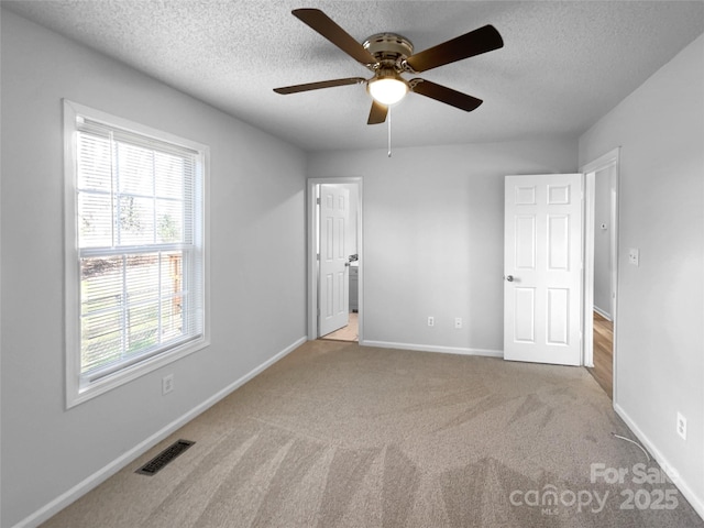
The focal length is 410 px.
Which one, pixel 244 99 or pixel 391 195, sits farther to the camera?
pixel 391 195

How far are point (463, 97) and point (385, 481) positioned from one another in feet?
7.02

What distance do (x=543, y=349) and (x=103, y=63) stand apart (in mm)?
4422

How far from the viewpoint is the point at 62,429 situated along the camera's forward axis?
2090 mm

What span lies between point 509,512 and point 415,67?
2.19 meters

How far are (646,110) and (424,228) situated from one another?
2.43 metres

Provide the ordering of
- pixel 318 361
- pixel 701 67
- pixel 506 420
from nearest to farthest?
1. pixel 701 67
2. pixel 506 420
3. pixel 318 361

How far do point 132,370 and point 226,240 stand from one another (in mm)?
1285

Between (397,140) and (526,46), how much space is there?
2.25m

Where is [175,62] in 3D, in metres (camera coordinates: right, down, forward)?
(-1.03, -1.17, 2.40)

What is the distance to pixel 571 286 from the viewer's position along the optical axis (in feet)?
13.7

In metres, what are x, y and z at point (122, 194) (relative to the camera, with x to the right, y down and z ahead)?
(-1.35, -0.41, 2.42)

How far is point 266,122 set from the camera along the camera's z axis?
3705mm

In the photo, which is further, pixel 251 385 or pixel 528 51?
pixel 251 385

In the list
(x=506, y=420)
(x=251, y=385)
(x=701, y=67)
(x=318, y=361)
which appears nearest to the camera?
(x=701, y=67)

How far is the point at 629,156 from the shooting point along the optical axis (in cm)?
294

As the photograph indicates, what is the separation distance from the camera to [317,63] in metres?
2.43

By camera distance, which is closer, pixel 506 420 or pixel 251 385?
pixel 506 420

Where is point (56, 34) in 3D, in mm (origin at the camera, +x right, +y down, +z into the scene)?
(-1461, -1135, 2039)

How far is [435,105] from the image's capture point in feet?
10.5

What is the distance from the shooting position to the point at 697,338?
208 centimetres

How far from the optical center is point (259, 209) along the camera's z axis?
13.0 ft

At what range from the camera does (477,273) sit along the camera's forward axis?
4645 millimetres
